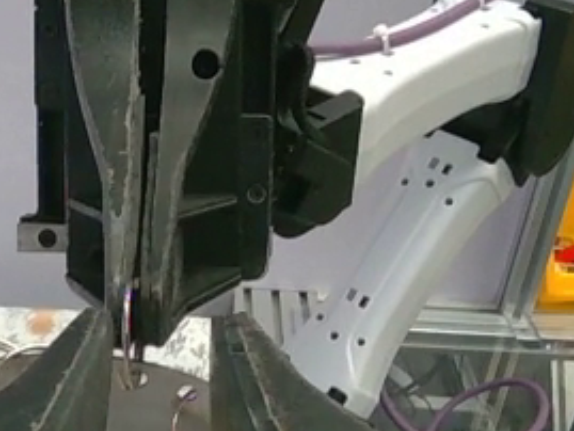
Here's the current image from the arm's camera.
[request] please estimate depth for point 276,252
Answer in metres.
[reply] 0.909 m
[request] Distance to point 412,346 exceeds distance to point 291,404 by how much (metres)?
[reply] 0.775 m
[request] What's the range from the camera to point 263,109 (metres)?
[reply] 0.262 m
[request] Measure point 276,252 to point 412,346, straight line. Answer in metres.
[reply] 0.173 m
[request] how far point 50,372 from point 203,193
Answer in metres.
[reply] 0.139 m
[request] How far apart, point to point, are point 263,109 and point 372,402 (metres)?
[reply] 0.349 m
